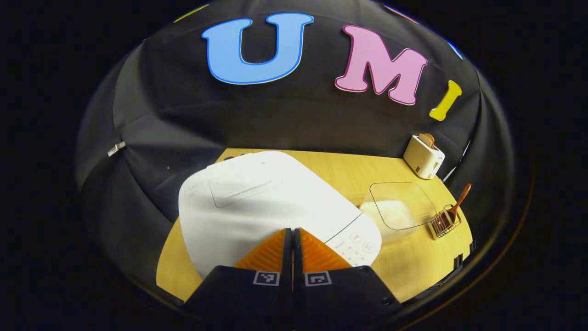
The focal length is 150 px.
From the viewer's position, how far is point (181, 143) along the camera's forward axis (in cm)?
51.4

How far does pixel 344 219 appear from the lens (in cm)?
16.3

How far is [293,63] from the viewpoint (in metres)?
0.314

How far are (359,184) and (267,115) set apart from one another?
432mm

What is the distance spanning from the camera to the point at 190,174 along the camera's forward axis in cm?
62.9

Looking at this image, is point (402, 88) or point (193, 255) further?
point (402, 88)

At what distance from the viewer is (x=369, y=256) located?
0.118 meters

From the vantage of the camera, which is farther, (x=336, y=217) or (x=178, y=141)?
(x=178, y=141)

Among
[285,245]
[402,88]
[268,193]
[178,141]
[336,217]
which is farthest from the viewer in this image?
[178,141]

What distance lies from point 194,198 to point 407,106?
716 mm

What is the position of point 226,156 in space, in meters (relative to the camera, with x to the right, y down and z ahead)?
(-0.293, -0.059, 0.600)

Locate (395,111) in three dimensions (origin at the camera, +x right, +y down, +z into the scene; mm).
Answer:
(399, -253, 428)

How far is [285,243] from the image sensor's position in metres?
0.110

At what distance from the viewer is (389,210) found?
391 mm

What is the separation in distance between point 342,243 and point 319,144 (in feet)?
1.659

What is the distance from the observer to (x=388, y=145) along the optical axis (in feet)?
1.934

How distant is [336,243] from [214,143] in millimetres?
638
